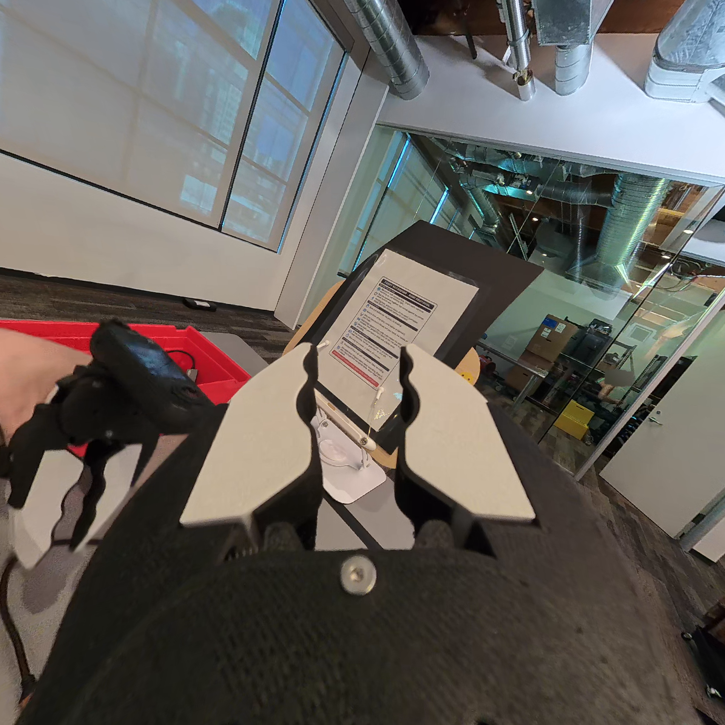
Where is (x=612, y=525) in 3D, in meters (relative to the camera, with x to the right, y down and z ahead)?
(2.170, 1.419, 2.642)

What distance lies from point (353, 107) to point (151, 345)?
3954mm

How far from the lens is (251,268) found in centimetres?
337.3

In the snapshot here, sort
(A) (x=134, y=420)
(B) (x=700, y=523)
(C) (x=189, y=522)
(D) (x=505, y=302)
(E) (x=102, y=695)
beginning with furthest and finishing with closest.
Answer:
(B) (x=700, y=523), (D) (x=505, y=302), (A) (x=134, y=420), (C) (x=189, y=522), (E) (x=102, y=695)

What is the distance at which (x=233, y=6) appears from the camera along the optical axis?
2.27m

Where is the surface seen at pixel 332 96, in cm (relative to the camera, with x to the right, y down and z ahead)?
(-30.8, -269.1, 308.1)

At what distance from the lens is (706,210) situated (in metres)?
2.17

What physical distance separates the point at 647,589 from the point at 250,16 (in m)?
5.02

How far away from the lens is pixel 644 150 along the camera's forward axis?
6.619ft

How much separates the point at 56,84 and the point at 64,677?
3137mm

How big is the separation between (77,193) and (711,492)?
229.40 inches

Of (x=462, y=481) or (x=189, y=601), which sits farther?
(x=462, y=481)

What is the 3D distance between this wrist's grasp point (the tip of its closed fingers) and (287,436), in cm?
7.2

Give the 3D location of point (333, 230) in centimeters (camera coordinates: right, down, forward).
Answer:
(-34.3, -158.1, 365.5)

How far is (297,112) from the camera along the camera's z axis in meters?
2.98

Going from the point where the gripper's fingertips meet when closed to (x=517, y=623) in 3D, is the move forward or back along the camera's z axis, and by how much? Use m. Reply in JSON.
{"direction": "back", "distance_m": 0.100}

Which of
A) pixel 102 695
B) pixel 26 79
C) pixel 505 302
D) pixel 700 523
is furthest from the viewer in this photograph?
pixel 700 523

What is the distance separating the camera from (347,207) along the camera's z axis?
141.48 inches

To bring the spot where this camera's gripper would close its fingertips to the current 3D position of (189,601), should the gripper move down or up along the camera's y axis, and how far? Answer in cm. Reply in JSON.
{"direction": "down", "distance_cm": 4.4}

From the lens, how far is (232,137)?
2686 mm

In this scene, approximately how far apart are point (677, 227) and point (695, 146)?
0.98 m

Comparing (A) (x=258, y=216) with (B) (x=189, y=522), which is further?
(A) (x=258, y=216)

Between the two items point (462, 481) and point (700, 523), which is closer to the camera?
point (462, 481)

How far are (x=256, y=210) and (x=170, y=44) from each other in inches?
48.92

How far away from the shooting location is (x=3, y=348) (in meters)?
0.23

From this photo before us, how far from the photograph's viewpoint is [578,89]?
2.22 m

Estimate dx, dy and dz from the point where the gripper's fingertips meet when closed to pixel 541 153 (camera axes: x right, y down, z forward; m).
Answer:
(1.423, -1.654, 2.268)
